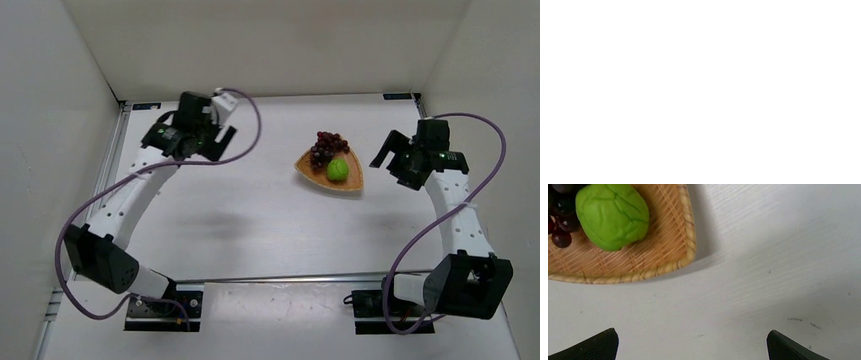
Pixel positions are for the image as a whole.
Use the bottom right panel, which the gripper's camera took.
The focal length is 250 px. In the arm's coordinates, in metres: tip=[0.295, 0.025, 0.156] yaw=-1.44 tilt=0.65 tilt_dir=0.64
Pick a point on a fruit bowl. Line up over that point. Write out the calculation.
Fruit bowl: at (667, 191)
Going straight down, the gripper lands at: (743, 280)
Gap right in the picture ≈ -0.080 m
Gap up in the picture ≈ 0.090 m
Picture right, in the arm's axes = (cos(yaw), sin(yaw)) = (cos(-1.44), sin(-1.44)) = (0.130, -0.991)
Picture up, in the arm's axes = (-sin(yaw), cos(yaw)) = (0.991, 0.130)
Move = gap right * picture right + gap up * picture up = -0.080 * (0.130, -0.991) + 0.090 * (0.991, 0.130) = (0.079, 0.091) m
Goal = tip + move = (0.295, 0.025) + (0.079, 0.091) = (0.374, 0.116) m
Distance to move = sqrt(0.079^2 + 0.091^2) = 0.121 m
Lined up before the move (within 0.02 m)? 0.121 >= 0.02, so no
